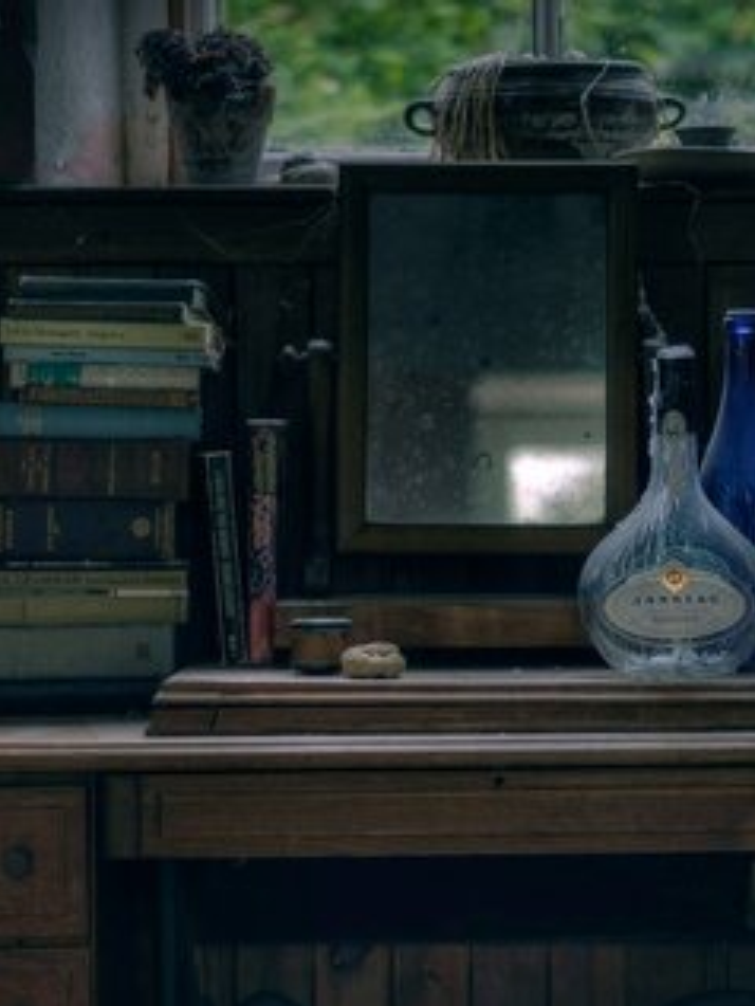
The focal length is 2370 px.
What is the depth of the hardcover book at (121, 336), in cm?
259.4
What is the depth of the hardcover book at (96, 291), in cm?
260.0
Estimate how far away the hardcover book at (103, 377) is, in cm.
260.4
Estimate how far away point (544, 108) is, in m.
2.770
